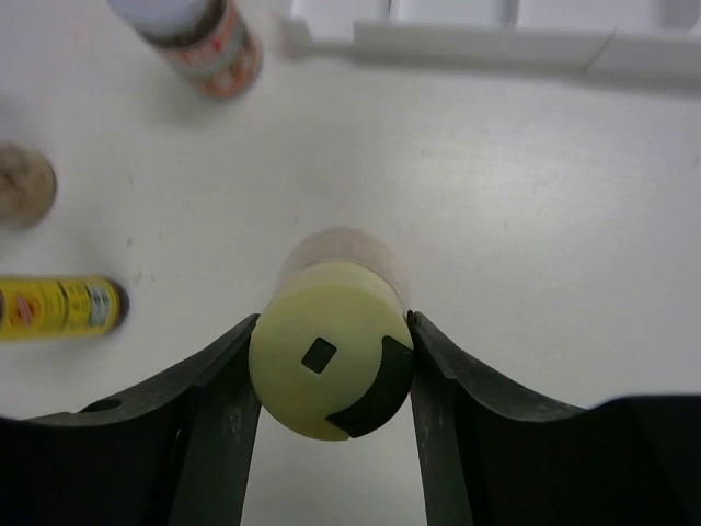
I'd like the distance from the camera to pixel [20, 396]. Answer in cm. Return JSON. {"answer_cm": 32.8}
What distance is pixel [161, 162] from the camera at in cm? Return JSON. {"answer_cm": 33.2}
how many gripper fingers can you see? two
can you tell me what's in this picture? a black gripper is holding a container with a pale yellow top over a white surface, with a few other containers and a white tray-like thing around it.
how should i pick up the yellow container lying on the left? grip it across its sides, around the middle
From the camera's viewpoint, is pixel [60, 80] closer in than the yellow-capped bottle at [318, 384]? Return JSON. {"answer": false}
